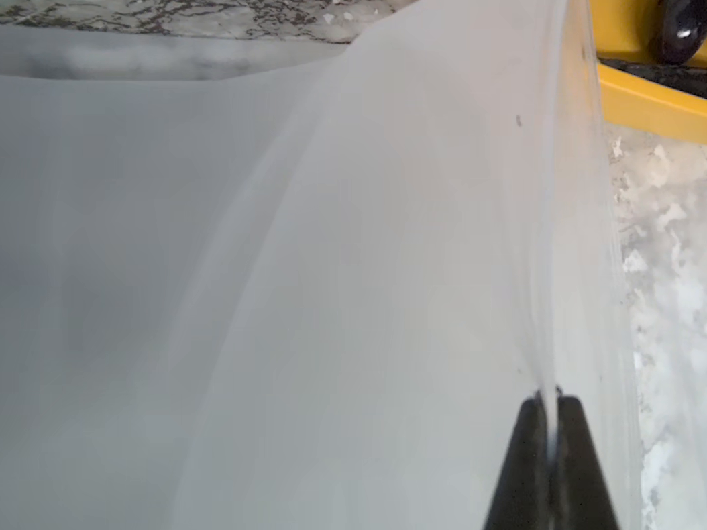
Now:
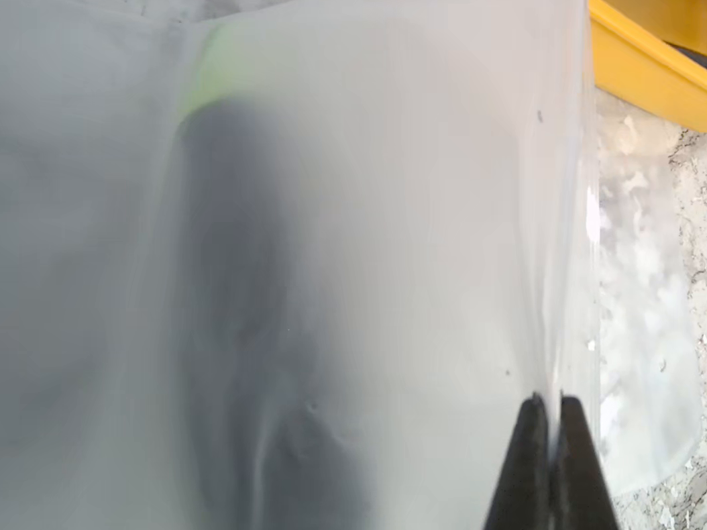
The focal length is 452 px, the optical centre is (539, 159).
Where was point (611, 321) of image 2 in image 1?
[653, 366]
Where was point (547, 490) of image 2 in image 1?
on the gripper
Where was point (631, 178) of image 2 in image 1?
[666, 212]
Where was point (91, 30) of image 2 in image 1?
[138, 179]
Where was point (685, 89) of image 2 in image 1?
out of view
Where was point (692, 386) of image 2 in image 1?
out of view
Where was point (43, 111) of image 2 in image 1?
[108, 261]
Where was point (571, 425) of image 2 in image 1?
on the gripper
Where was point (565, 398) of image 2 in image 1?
on the gripper
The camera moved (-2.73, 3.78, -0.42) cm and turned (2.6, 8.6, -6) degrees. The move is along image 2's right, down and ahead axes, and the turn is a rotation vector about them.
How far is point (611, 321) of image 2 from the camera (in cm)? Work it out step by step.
Same point in image 1: (653, 366)
Lens distortion: small, but non-square pixels can throw off triangulation
Depth ~ 25.7 cm
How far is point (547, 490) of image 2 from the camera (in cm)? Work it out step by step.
Same point in image 1: it moves with the camera, so can't triangulate
Depth ~ 7.3 cm
